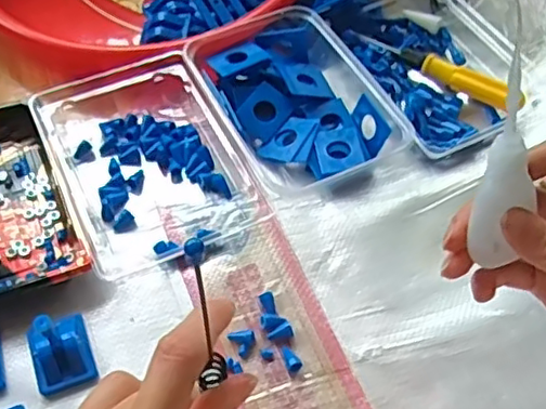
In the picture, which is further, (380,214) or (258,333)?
(380,214)

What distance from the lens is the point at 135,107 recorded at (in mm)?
532

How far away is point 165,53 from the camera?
52.8 cm

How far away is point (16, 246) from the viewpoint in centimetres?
44.7

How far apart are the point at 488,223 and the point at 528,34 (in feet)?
1.075

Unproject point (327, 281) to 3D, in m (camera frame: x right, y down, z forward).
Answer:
(0.035, 0.051, 0.432)

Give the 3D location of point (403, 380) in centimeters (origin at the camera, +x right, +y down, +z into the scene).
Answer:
(7.7, 10.5, 39.3)

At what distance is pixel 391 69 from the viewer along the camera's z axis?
1.772ft

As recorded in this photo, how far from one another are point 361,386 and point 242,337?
0.077 meters

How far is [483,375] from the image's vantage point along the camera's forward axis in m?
0.396

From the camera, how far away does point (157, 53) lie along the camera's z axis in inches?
20.79

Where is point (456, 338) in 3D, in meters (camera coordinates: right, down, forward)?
(0.113, 0.083, 0.409)

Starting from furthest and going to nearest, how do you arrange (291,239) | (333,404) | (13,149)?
(13,149) → (291,239) → (333,404)

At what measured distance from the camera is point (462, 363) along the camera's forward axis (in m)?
0.401

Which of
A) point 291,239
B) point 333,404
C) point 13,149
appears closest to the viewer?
point 333,404

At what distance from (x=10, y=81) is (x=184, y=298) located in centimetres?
25.5

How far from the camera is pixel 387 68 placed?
536 mm

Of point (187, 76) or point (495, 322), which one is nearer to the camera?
point (495, 322)

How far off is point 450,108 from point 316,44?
0.396 ft

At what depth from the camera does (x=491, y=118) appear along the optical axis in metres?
0.521

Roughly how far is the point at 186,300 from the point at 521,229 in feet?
0.706

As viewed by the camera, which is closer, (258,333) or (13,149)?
(258,333)

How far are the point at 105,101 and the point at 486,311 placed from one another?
32.6cm
